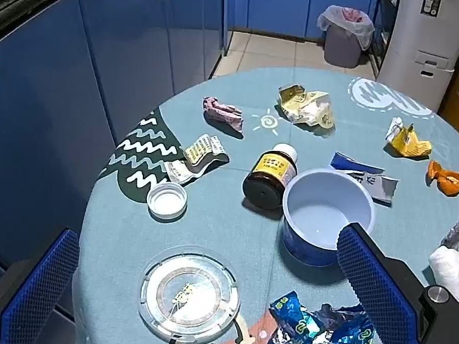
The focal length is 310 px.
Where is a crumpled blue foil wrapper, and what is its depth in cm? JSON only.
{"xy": [319, 338], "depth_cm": 19.6}
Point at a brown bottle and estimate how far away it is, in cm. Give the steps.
Position in the image: (270, 175)
Edge pixels: (253, 166), (287, 183)
Size in the image = √((287 − 253)² + (183 − 166)²) = 38 px
Actual size ≈ 3.6 cm
Distance = focal length × actual size / size in the image = 310 × 3.6 / 38 = 29.4 cm
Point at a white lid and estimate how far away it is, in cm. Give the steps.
Position in the image: (167, 200)
Edge pixels: (147, 201), (186, 201)
Size in the image = 186 − 147 = 39 px
Actual size ≈ 4.1 cm
Distance = focal length × actual size / size in the image = 310 × 4.1 / 39 = 32.6 cm
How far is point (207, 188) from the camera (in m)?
0.333
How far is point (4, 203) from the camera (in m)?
0.372
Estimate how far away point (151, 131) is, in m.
0.399
